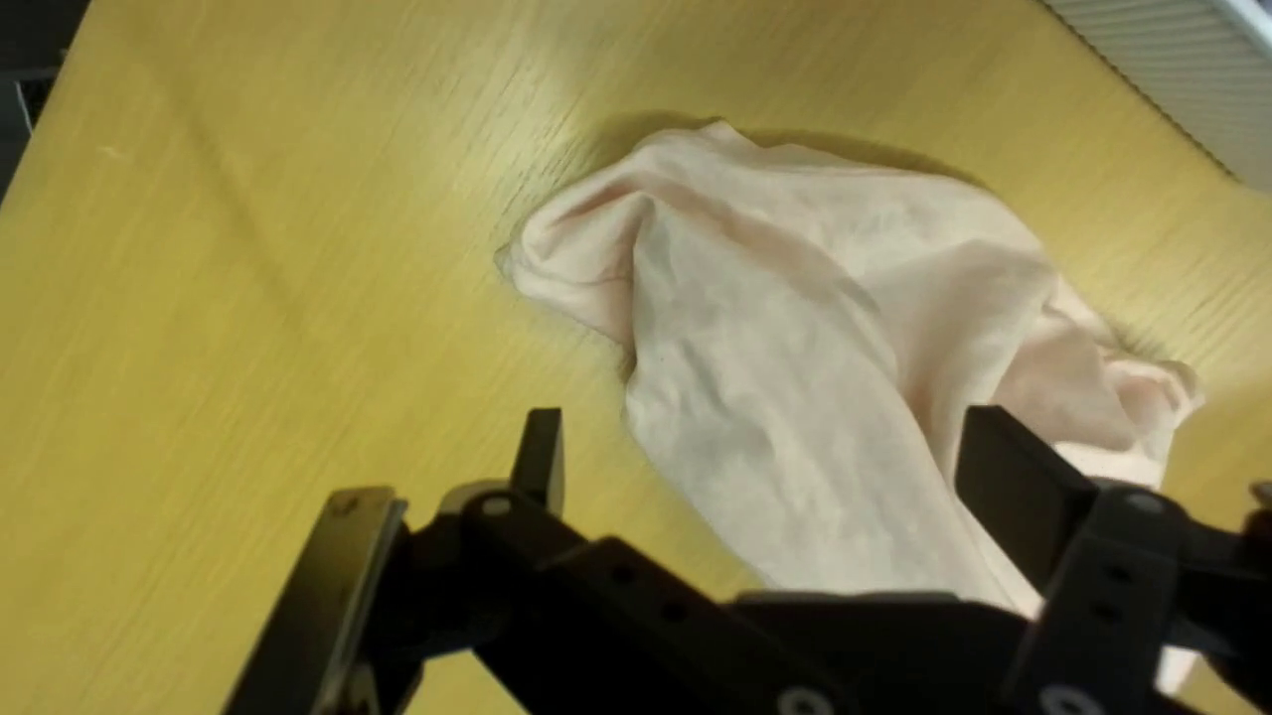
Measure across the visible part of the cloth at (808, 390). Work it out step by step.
True size ≈ 17.5 cm
Edge pixels: (701, 512), (985, 192)
Size in pixels = √((985 − 701)² + (512 − 192)²) = 428 px
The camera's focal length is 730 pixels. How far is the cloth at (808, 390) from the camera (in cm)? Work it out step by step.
Distance from the camera = focal length × true size / size in pixels = 730 × 17.5 / 428 = 29.8 cm
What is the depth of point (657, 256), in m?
0.280
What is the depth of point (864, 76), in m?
0.299
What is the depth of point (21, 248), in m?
0.328
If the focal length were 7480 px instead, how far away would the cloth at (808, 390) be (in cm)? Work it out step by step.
Distance from the camera = focal length × true size / size in pixels = 7480 × 17.5 / 428 = 305.8 cm
